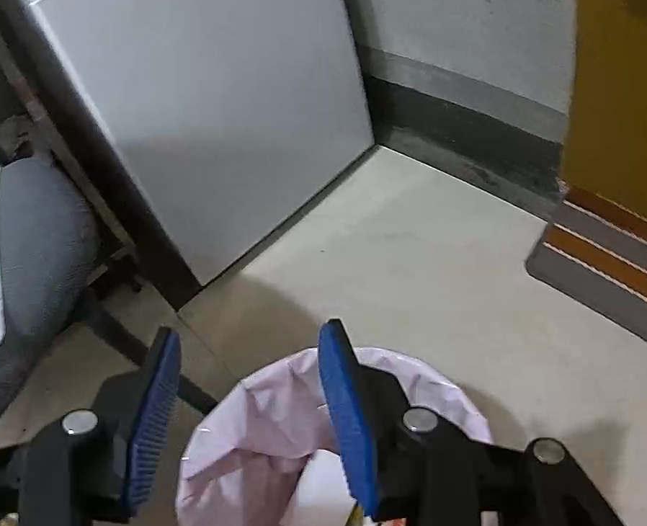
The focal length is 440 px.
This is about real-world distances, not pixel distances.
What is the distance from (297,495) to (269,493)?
0.06 meters

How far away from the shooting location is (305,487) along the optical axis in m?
0.47

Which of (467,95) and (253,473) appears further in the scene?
(467,95)

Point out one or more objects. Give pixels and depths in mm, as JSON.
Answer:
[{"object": "white cup", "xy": [320, 496], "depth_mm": 463}, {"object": "white fridge", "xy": [176, 34], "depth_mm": 542}]

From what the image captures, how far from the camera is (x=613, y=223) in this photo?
2.371 ft

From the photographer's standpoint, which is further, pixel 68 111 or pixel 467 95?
pixel 467 95

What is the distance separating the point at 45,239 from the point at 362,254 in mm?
614

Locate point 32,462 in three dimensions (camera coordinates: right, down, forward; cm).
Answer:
(-4.6, 3.5, 5.7)

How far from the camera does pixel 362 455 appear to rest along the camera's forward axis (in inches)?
2.95

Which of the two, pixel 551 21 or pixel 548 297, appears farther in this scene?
pixel 548 297

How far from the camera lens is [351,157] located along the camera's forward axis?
0.96m

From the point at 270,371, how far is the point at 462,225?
0.56 m

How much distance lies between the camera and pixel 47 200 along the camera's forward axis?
32.3 cm

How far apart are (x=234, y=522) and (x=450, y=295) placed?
519mm

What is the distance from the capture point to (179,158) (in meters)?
0.65

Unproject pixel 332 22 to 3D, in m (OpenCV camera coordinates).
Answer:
(0.030, -0.438, 0.735)

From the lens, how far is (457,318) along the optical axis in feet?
2.33

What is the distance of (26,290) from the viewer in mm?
251
